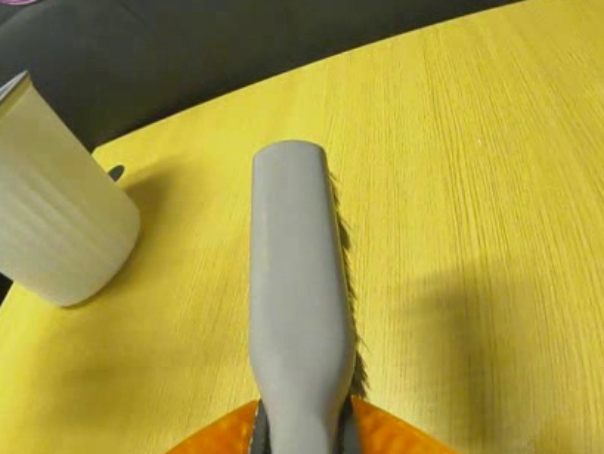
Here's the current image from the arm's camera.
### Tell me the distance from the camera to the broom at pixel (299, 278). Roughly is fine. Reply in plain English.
Approximately 140 mm.

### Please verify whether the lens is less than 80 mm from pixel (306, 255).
No

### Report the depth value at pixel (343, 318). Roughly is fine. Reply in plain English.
Roughly 133 mm.

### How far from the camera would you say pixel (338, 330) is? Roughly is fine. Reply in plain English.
The depth is 129 mm.

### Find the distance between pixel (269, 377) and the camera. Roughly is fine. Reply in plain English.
Around 120 mm.

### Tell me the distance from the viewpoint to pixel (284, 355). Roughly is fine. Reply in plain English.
Roughly 124 mm from the viewpoint.

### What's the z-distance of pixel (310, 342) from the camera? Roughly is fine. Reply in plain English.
126 mm or so.

